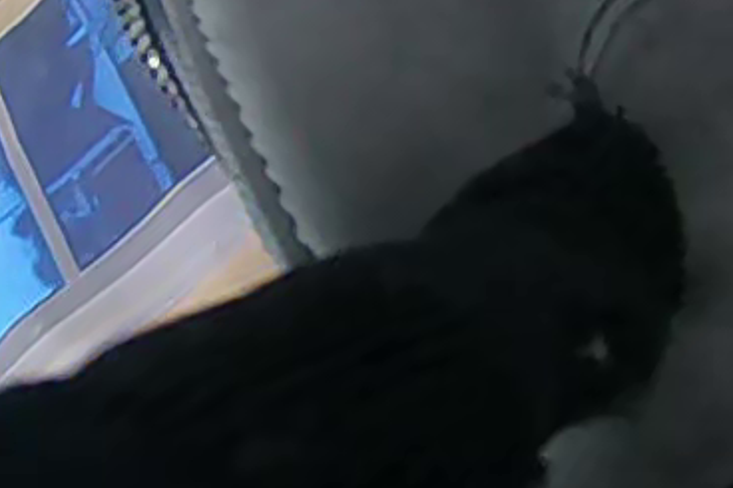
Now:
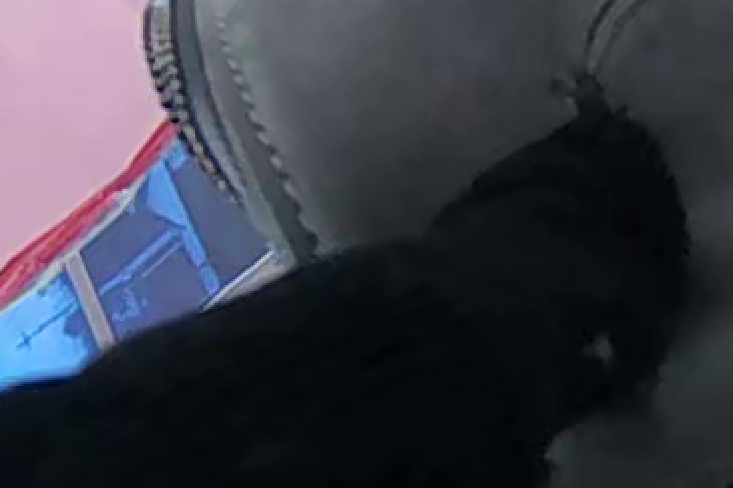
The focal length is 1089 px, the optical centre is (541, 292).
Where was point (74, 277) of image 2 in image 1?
[21, 175]
